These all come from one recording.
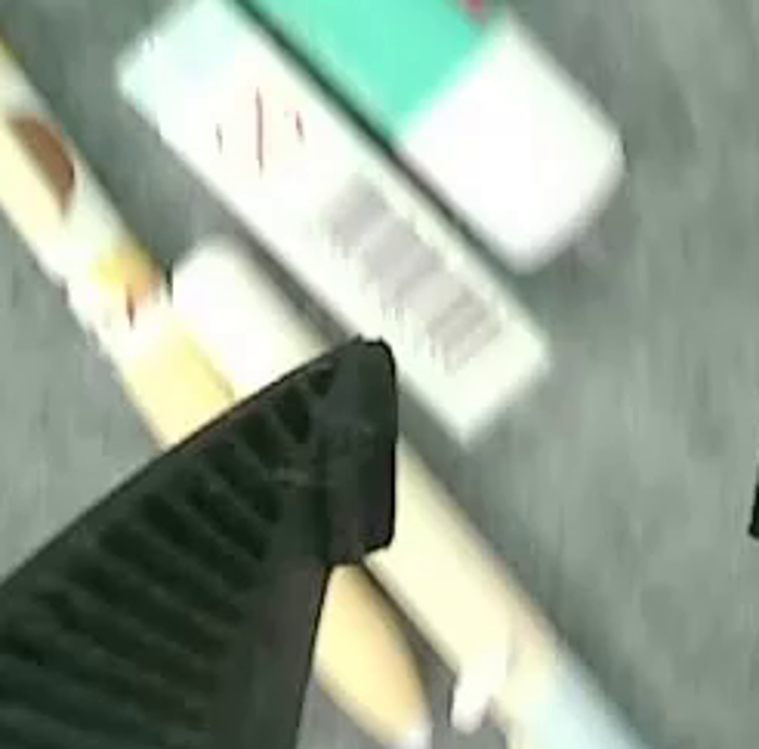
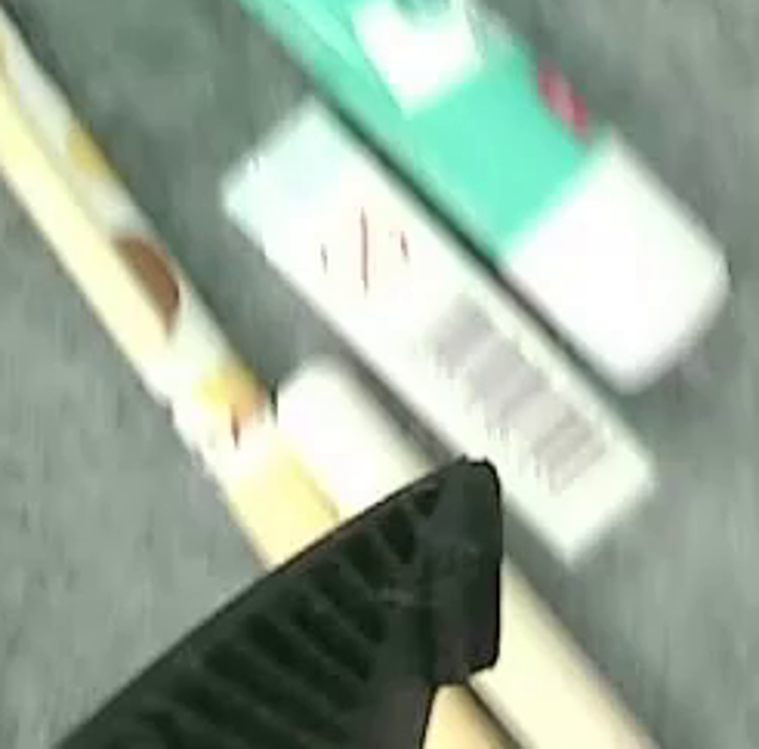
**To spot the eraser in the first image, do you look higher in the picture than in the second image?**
yes

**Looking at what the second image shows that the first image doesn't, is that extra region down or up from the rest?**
up

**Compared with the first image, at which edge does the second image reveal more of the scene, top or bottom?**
top

